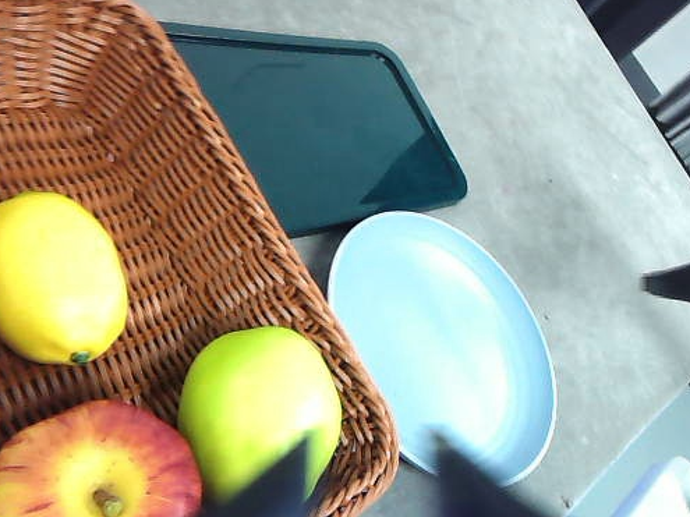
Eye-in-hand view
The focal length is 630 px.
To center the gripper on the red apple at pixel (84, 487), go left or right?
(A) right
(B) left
B
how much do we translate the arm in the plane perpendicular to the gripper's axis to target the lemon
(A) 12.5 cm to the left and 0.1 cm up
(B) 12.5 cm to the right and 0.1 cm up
A
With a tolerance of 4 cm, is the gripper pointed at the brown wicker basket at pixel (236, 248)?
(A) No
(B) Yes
A
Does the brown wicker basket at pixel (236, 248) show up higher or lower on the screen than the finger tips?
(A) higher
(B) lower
A
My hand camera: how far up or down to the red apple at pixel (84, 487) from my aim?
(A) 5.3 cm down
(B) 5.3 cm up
A
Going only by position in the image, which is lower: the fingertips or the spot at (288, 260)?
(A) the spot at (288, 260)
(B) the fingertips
B
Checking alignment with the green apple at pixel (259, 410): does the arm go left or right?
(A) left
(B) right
A
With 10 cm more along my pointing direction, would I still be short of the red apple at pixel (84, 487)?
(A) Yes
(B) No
B
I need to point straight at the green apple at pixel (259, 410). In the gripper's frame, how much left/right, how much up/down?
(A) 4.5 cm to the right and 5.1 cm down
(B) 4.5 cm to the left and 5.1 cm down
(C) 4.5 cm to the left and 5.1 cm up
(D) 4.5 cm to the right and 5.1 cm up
B
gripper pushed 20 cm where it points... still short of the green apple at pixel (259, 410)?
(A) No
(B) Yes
A
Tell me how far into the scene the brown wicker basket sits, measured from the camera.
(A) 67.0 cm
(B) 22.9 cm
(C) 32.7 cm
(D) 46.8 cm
C
